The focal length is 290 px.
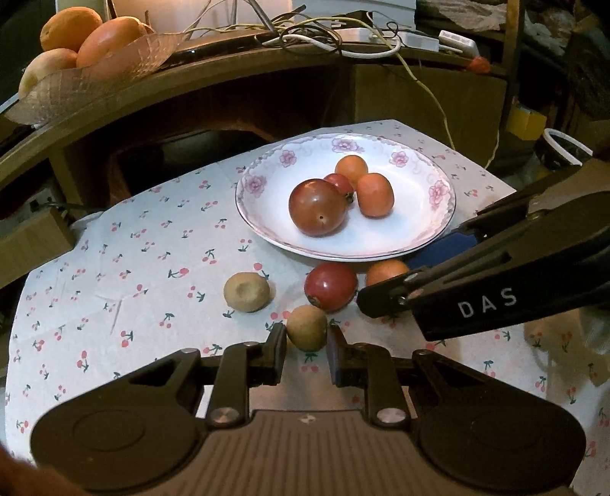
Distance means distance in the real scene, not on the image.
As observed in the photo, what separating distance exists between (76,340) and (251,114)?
1.149 feet

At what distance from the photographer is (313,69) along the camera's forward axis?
1.311 ft

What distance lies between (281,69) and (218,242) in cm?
23.0

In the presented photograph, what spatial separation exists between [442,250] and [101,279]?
0.894 feet

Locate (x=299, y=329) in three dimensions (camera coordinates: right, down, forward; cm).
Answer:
(-0.4, 3.5, 14.7)

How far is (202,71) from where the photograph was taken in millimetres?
234

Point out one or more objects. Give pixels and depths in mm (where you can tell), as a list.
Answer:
- orange fruit (385, 272)
- white flowered plate (415, 244): 176 mm
- large dark red tomato (317, 207): 196 mm
- cherry-print cloth (133, 267): 214 mm

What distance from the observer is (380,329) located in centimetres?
17.0

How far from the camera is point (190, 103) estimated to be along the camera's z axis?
0.35m

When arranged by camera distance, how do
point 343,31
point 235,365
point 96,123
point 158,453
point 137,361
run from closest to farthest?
1. point 158,453
2. point 235,365
3. point 137,361
4. point 96,123
5. point 343,31

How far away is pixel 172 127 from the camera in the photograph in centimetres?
32.4

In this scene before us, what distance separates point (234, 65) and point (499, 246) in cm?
30.4

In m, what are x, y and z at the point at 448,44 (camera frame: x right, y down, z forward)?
(0.350, -0.541, 0.475)

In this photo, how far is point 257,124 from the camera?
0.36 m

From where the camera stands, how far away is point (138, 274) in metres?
0.21

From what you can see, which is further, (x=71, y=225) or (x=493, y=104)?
(x=493, y=104)

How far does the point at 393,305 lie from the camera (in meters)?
0.14

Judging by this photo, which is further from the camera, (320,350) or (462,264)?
(320,350)
